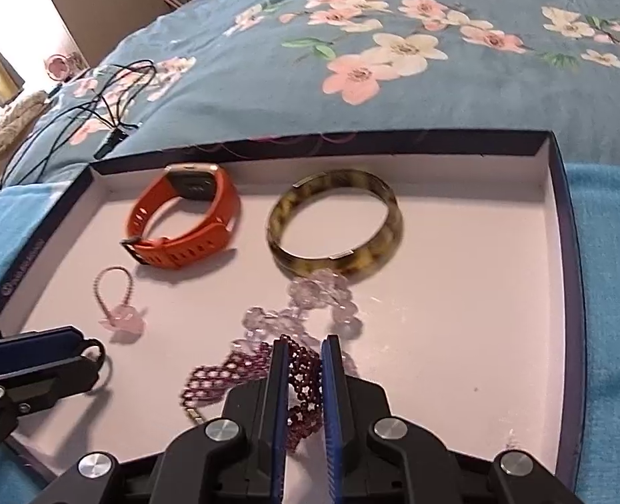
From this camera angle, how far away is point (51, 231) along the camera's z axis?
246 mm

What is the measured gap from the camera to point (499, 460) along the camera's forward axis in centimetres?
6.7

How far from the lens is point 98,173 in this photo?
0.275 m

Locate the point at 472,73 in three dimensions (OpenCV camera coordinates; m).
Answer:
(0.165, -0.180, 0.364)

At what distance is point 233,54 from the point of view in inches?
20.01

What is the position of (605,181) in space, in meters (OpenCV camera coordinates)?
(0.135, -0.032, 0.150)

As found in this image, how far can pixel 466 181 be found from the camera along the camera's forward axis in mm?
177

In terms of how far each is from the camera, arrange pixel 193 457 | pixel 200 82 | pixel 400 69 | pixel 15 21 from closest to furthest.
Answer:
pixel 193 457
pixel 400 69
pixel 200 82
pixel 15 21

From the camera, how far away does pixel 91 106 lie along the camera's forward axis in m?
0.795

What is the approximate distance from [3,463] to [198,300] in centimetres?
15.2

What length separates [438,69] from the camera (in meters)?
0.378

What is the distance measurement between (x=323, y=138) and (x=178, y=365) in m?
0.126

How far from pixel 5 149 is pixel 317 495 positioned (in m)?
2.274

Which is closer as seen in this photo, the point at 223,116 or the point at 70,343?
the point at 70,343

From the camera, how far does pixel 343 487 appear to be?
2.70 inches

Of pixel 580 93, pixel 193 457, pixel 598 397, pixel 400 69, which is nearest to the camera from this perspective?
pixel 193 457

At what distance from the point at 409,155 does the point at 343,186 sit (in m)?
0.040

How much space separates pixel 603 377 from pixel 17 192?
1.754ft

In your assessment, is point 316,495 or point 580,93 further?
point 580,93

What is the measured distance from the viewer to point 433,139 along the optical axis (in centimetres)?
17.4

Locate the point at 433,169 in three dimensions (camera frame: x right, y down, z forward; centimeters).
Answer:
(5.7, -3.8, 18.1)

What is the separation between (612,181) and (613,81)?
0.972 feet
